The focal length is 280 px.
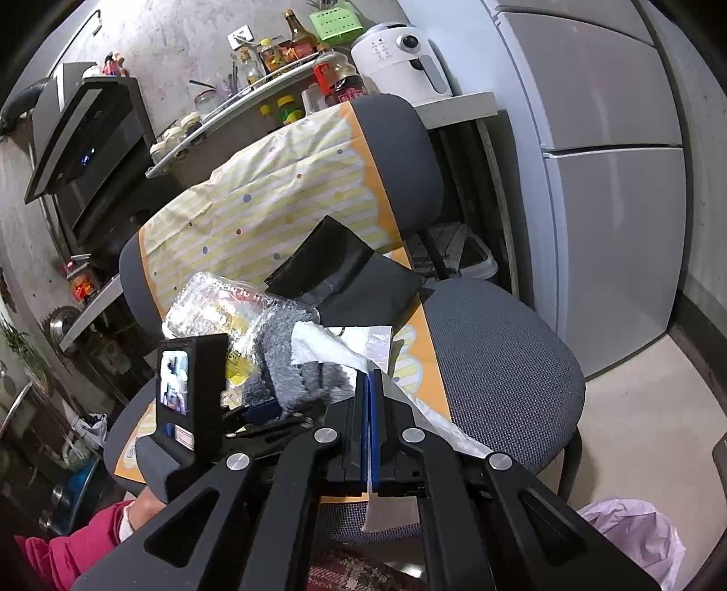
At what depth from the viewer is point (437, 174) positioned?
1.354 feet

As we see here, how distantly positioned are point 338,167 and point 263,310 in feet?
0.849

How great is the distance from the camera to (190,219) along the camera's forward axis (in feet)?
1.543

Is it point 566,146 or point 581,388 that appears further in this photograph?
point 566,146

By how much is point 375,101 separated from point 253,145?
23.8 centimetres

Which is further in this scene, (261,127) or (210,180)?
(261,127)

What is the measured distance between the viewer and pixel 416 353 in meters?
0.320

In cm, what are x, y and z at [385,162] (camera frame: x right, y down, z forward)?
(3.0, -23.8, 41.0)

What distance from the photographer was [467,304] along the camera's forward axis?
0.354 metres

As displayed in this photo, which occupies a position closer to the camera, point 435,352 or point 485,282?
point 435,352

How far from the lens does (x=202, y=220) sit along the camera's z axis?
461 millimetres

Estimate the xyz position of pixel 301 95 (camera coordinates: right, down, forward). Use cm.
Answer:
(-20.9, -69.0, 69.0)

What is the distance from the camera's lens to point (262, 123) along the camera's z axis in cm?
75.2

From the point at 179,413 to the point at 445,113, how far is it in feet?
1.914

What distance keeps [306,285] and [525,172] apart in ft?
1.615

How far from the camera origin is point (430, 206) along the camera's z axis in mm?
432

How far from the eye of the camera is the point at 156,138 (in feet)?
2.482
